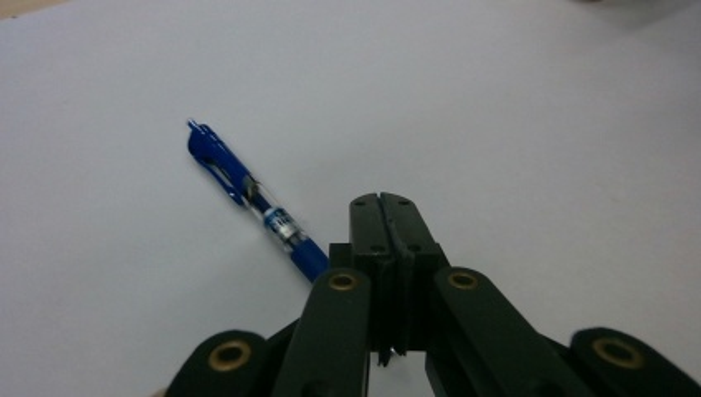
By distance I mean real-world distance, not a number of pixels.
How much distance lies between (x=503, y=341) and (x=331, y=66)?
0.200 metres

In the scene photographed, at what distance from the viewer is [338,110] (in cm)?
19.9

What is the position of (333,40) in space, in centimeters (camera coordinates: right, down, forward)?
(-1.1, -10.3, 23.2)

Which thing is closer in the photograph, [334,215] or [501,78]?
[334,215]

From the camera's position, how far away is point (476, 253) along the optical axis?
0.154 meters

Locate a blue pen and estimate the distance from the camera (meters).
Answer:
(250, 199), 0.161 meters

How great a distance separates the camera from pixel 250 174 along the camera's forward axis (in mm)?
169

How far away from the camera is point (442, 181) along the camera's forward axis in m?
0.174

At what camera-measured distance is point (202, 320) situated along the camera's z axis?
141 millimetres

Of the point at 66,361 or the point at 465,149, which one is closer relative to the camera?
the point at 66,361

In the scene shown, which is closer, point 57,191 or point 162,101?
point 57,191

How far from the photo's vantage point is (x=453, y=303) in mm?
57

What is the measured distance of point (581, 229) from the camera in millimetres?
159

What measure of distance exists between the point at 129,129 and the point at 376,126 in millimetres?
134

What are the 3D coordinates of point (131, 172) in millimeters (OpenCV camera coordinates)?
(-110, -13, 179)

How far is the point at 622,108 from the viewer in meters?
0.197

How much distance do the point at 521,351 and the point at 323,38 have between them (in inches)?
8.96

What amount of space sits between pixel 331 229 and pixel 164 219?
0.254 feet
